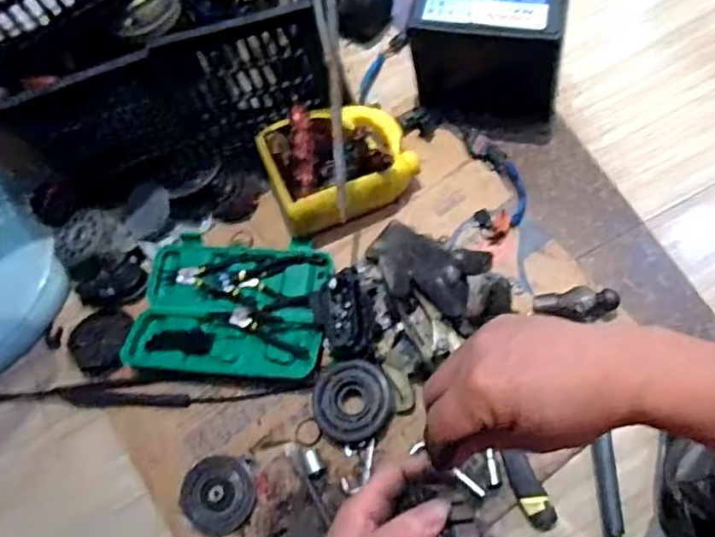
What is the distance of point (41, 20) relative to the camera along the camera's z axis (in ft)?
2.983

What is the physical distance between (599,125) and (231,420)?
0.754 m

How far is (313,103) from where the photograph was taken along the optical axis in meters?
1.005

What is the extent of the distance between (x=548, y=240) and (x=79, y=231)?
75.6cm

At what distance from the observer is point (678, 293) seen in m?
0.910

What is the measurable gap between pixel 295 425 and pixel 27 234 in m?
0.618

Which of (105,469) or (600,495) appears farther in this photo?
(105,469)

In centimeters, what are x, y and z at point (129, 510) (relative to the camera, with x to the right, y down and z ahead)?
(-32.7, 35.0, 95.0)

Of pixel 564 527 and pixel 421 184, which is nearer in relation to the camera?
pixel 564 527

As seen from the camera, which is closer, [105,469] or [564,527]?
[564,527]

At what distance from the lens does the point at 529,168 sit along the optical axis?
1023 millimetres

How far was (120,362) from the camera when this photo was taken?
0.985 metres

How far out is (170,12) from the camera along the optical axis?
97.8 centimetres

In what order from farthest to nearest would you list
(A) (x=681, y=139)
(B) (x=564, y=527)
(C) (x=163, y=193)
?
(C) (x=163, y=193)
(A) (x=681, y=139)
(B) (x=564, y=527)

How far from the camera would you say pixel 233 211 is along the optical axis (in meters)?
1.079

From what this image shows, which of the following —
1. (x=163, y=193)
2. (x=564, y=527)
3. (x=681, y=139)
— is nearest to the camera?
(x=564, y=527)

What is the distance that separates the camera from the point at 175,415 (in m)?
0.965

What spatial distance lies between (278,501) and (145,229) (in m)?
0.498

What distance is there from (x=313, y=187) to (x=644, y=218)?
0.524m

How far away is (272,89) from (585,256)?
561 mm

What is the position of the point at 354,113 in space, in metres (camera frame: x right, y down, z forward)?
(-0.002, -0.250, 1.017)

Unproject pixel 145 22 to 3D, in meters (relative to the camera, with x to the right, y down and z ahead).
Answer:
(-0.307, -0.360, 0.960)

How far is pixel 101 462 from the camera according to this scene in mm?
965
